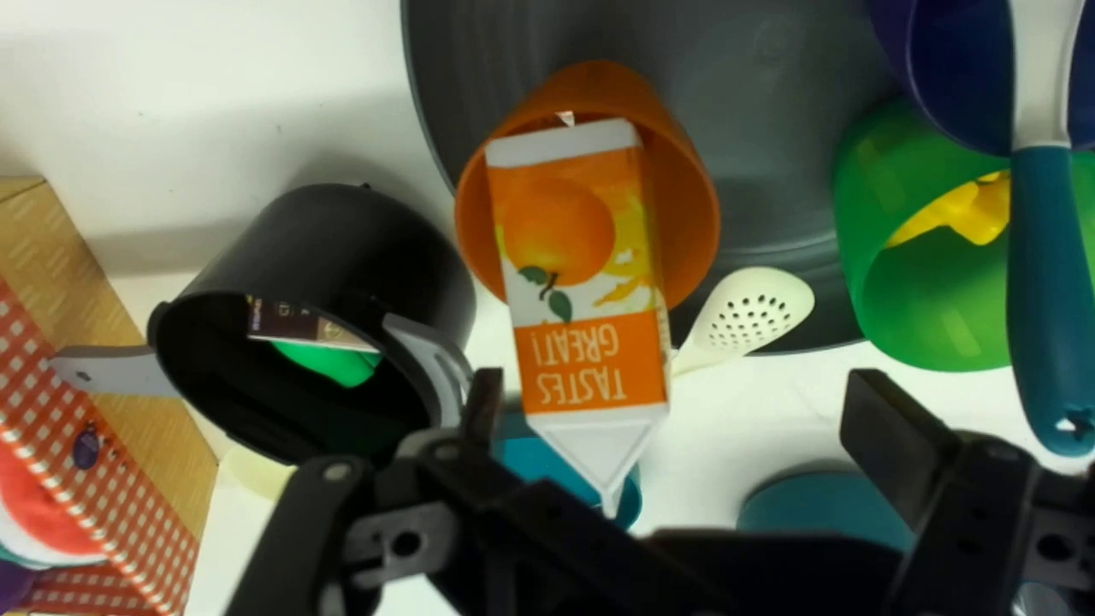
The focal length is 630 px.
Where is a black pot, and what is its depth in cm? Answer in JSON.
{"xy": [336, 253], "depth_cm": 23.7}
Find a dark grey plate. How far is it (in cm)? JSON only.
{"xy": [766, 71], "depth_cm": 23.4}
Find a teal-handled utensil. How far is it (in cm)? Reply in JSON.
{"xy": [1050, 296], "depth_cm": 14.5}
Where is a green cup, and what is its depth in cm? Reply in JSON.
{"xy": [926, 285], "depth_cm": 22.6}
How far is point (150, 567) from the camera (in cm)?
34.6
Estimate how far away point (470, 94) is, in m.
0.237
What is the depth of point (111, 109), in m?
0.274
